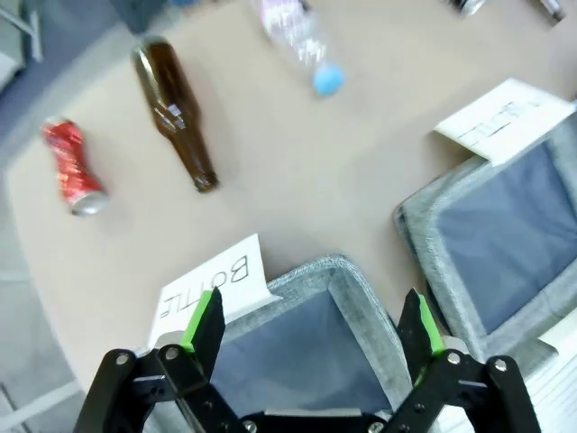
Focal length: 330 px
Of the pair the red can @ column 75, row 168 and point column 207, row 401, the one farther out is the red can @ column 75, row 168.
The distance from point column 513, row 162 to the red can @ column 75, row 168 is 53 cm.
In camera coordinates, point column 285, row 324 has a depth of 35 cm.
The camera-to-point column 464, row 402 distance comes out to 8 cm.
